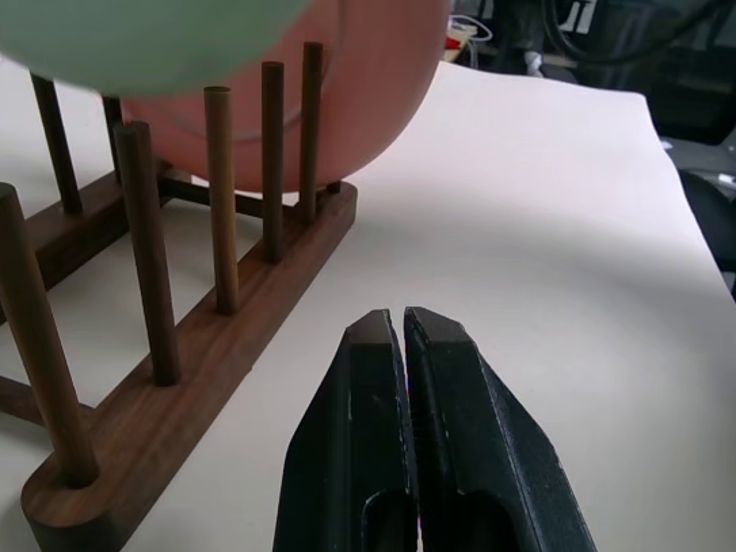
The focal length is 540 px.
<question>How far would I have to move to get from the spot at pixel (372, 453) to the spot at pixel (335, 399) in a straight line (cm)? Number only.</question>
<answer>1.1</answer>
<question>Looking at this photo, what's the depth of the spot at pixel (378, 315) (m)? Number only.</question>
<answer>0.095</answer>
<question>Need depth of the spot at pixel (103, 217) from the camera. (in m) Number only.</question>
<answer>0.252</answer>
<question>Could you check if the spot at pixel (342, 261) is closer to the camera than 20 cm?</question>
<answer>Nope.</answer>
